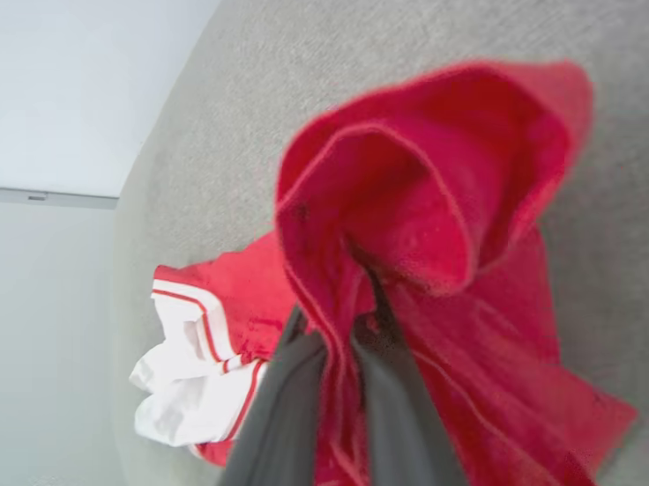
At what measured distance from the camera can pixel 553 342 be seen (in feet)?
0.49

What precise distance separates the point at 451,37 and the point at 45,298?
1114 millimetres

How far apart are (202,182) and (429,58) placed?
288 millimetres

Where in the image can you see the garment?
(428, 187)

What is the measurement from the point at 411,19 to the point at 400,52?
0.051 feet

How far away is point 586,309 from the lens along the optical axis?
5.68 inches

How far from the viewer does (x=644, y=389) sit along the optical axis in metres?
0.13

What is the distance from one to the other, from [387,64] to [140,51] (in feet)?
1.94

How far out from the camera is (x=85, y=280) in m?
1.07

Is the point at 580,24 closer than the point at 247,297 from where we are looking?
Yes

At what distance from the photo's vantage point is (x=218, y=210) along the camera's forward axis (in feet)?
1.28

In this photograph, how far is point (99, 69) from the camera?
0.70m

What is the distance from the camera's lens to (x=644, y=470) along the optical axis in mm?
131

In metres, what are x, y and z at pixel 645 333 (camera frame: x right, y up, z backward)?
(0.102, -0.029, -0.131)

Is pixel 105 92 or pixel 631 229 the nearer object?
pixel 631 229

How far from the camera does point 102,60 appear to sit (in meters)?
0.68

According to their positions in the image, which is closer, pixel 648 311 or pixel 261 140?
pixel 648 311

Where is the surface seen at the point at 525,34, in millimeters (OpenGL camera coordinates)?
(77, 80, -162)
